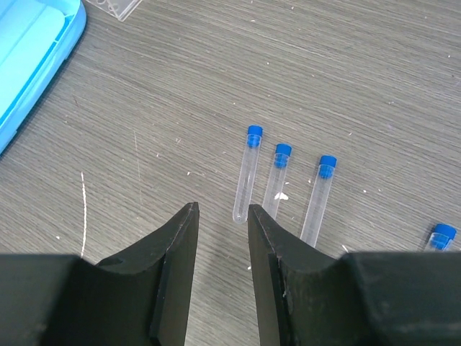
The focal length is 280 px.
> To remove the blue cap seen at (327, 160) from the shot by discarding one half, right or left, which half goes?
Right
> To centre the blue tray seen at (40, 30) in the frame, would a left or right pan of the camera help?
Left
